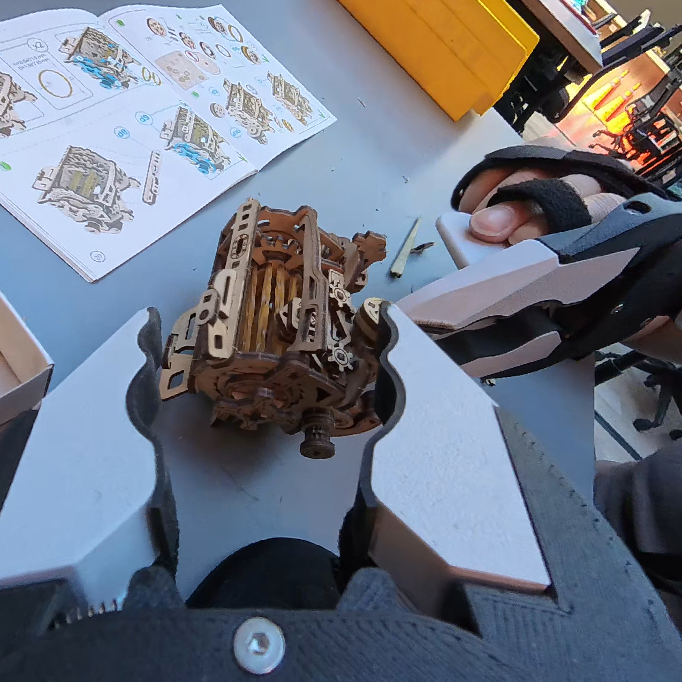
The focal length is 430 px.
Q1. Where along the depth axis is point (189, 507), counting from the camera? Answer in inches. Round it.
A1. 6in

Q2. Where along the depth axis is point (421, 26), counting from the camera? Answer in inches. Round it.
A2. 22in

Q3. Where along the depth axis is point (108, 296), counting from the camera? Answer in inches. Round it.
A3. 7in

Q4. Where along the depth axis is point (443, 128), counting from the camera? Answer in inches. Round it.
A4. 23in

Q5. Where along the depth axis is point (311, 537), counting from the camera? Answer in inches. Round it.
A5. 7in

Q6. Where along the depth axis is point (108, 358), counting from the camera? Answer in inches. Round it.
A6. 4in

